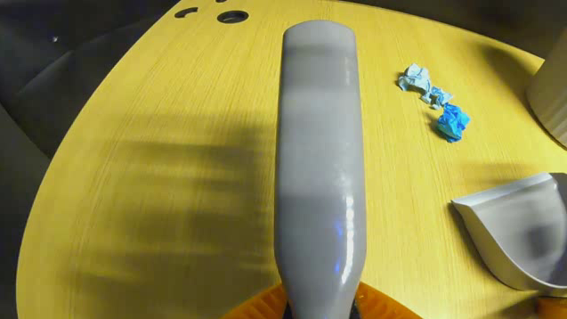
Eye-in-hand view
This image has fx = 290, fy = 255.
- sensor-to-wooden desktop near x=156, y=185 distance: 25.0 centimetres
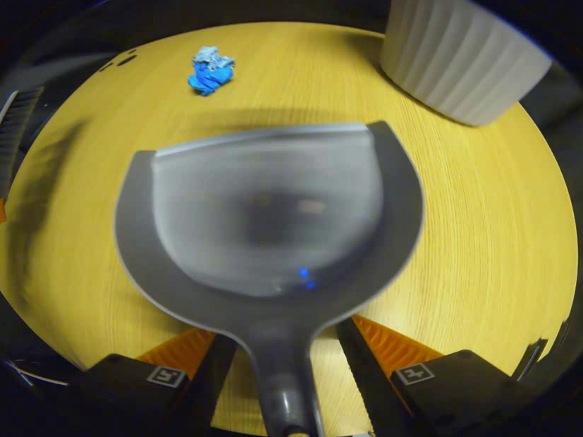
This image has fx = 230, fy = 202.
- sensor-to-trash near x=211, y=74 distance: 19.3 centimetres
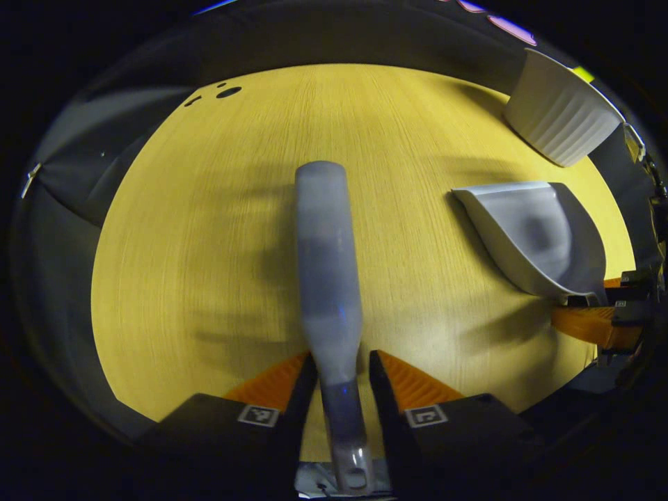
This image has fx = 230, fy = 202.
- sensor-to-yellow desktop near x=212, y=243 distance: 18.3 centimetres
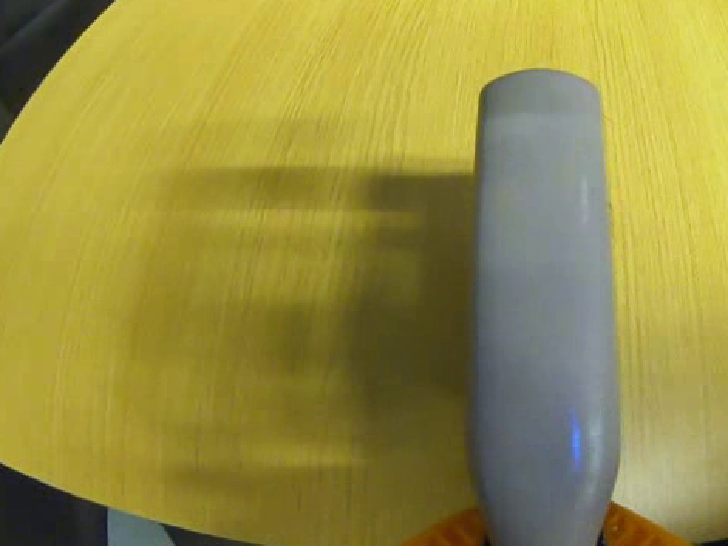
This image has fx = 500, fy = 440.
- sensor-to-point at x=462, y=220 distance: 19.1 centimetres
